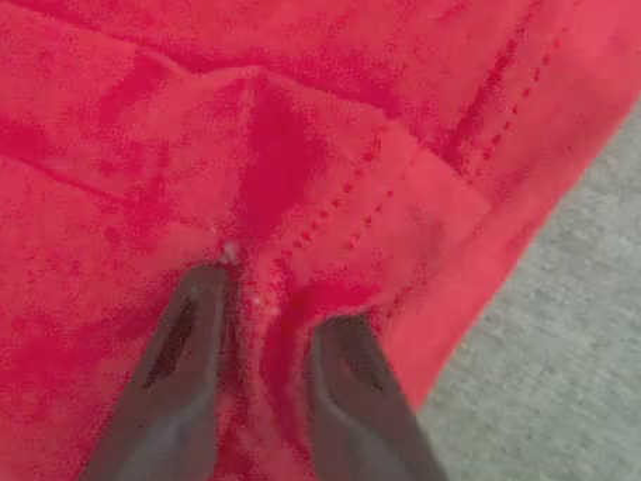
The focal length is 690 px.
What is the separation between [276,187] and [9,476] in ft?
0.195

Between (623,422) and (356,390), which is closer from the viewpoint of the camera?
(356,390)

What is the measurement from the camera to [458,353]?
0.348ft

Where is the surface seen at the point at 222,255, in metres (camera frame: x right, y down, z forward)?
(-0.014, 0.002, 0.100)

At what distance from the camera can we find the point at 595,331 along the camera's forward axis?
0.107 meters

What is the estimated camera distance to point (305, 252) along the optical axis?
0.318 feet

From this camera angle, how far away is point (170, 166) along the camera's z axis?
99 mm

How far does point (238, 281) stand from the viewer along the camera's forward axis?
98 millimetres

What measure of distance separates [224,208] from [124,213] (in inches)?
0.59

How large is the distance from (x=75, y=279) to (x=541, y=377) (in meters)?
0.070

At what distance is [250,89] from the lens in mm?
99

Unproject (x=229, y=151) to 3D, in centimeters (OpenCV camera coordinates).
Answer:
(-1.3, -1.3, 10.0)

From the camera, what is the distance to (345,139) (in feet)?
0.318

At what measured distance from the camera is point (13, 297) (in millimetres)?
100

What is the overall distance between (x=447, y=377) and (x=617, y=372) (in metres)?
0.024

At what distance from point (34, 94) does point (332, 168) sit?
0.046 metres

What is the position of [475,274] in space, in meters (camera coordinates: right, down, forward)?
(0.022, 0.005, 0.103)

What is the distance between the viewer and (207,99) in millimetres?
99
